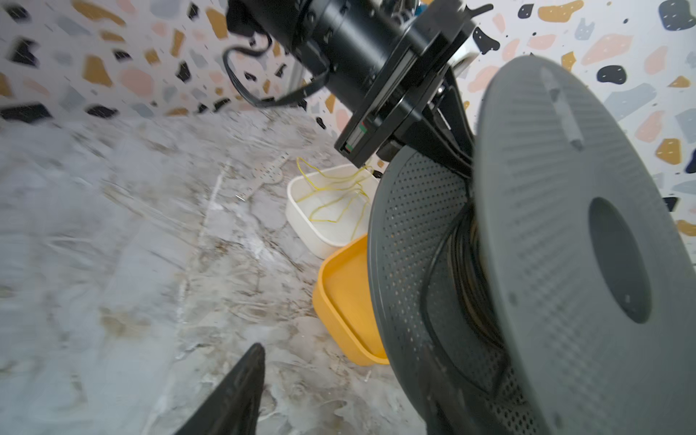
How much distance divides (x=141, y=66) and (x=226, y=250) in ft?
1.372

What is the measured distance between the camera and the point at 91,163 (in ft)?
1.276

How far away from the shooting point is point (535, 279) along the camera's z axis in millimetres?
76

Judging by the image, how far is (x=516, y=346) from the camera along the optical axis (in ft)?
0.210

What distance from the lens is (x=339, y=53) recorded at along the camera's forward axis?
0.146 m

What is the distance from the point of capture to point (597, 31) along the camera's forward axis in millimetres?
395

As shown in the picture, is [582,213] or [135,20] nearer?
[582,213]

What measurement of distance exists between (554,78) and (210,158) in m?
0.534

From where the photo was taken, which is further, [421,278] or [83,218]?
[83,218]

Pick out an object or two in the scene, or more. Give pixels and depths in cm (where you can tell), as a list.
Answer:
- thin yellow cord [334, 217]
- black cables [470, 271]
- yellow tray [346, 297]: 42.2 cm
- white tray [301, 222]: 42.9 cm

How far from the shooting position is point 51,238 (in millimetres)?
306

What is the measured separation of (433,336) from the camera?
124mm

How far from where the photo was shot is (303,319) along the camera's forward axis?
0.372 m

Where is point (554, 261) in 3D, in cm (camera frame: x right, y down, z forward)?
(7.2, 1.5, 8.3)

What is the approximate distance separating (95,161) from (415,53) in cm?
51.3

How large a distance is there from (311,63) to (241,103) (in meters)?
0.663

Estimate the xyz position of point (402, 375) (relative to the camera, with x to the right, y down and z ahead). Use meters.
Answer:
(0.028, 0.070, 0.114)

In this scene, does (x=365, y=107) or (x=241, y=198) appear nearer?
(x=365, y=107)
